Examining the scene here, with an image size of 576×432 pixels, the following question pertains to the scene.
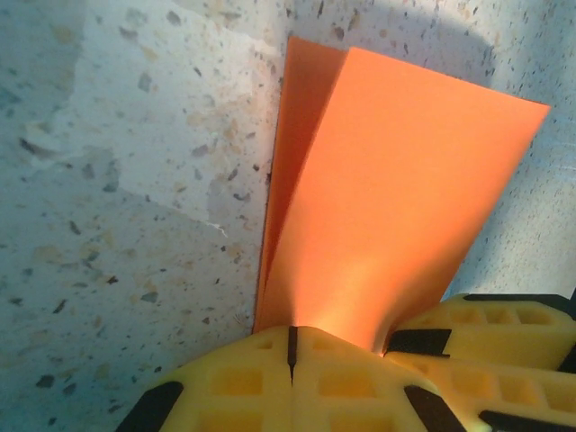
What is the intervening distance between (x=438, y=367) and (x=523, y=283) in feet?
0.687

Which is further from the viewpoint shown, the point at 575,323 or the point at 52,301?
the point at 575,323

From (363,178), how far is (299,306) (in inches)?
1.45

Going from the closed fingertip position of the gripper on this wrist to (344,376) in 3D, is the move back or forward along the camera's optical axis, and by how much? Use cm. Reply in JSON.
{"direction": "back", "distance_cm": 2.4}

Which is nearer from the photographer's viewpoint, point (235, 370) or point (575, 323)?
point (235, 370)

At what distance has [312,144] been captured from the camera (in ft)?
0.247

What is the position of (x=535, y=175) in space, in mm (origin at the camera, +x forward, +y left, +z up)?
(193, -138, 23)

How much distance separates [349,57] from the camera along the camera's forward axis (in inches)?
2.85

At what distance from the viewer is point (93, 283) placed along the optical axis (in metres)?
0.056

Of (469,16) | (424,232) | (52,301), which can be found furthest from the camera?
(424,232)

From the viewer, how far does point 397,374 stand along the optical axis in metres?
0.065

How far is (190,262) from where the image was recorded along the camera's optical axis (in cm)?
6.6

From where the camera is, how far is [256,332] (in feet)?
0.278

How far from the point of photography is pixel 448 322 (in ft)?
0.434

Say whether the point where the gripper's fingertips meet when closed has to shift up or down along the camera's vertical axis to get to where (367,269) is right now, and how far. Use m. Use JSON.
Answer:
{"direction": "up", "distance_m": 0.018}

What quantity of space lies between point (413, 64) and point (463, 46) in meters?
0.025

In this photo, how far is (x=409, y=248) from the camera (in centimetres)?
11.9

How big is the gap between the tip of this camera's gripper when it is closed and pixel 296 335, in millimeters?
13

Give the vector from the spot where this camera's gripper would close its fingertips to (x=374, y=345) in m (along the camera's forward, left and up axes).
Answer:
(0.035, -0.031, -0.014)

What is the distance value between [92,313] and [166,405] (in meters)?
0.019

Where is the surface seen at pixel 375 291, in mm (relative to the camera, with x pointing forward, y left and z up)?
(114, -28, -25)

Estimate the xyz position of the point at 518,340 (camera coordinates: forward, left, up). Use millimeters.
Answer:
(118, -79, -43)

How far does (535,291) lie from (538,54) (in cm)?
26.0

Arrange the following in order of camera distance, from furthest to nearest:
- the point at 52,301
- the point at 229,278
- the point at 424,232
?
the point at 424,232
the point at 229,278
the point at 52,301

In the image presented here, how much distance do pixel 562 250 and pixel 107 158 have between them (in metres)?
0.418

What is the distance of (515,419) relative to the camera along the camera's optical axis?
0.091 m

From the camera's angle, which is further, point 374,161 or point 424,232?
point 424,232
